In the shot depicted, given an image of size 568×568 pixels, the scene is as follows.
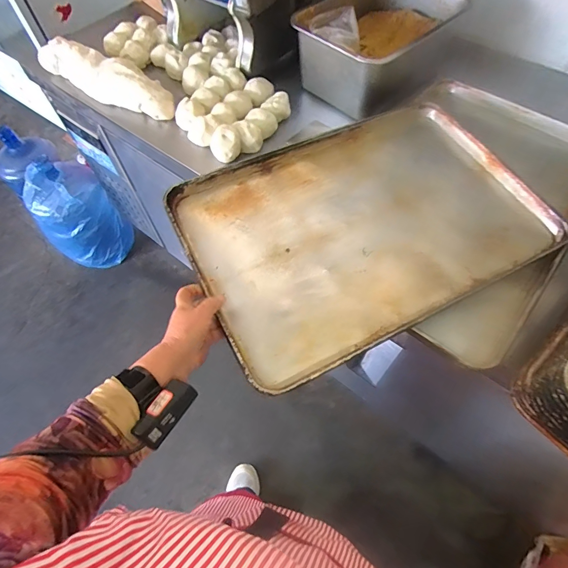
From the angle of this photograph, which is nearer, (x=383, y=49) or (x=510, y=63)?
(x=383, y=49)

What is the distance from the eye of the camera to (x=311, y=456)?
125.6 centimetres

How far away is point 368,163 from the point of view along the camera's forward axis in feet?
2.364

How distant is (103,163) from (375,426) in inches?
49.76

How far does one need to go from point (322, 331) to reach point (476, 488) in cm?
95.4

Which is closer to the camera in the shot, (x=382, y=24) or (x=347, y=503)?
(x=382, y=24)

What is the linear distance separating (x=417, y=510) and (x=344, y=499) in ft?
0.735

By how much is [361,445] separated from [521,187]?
3.114ft

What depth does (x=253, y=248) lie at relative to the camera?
608 mm

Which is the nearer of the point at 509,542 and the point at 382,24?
the point at 382,24

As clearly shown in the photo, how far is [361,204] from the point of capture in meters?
0.667

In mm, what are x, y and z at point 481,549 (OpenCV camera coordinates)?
(564, 759, 1049)

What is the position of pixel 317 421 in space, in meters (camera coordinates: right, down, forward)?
(0.119, 0.484, 1.296)

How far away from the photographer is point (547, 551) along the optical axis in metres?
0.918

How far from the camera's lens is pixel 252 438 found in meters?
1.262

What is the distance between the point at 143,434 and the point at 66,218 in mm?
1239

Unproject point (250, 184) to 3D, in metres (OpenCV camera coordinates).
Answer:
(-0.062, -0.185, 0.686)

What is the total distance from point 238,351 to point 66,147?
2.247 metres

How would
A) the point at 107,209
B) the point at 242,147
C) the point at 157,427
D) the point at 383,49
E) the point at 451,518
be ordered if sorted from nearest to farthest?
the point at 157,427 → the point at 242,147 → the point at 383,49 → the point at 451,518 → the point at 107,209

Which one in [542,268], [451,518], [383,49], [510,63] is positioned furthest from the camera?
[451,518]

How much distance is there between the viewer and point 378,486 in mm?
1195

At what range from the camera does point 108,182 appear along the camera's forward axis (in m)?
1.304

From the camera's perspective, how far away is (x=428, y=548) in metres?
1.084
